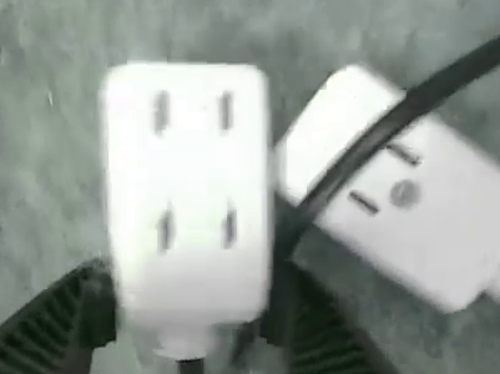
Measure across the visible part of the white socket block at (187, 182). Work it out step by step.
Real span ≈ 5.3 cm
Edge pixels: (181, 62), (195, 327)
Apparent span = √((195 − 181)² + (327 − 62)²) = 265 px
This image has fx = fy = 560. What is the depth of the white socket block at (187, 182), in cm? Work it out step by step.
Distance from the camera = focal length × real span ÷ apparent span = 560 × 5.3 ÷ 265 = 11.2 cm
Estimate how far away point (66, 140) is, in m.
0.137
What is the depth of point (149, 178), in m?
0.109
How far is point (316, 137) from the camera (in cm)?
11.0
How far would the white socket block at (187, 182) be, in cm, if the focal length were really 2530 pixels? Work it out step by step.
Distance from the camera = focal length × real span ÷ apparent span = 2530 × 5.3 ÷ 265 = 50.6 cm
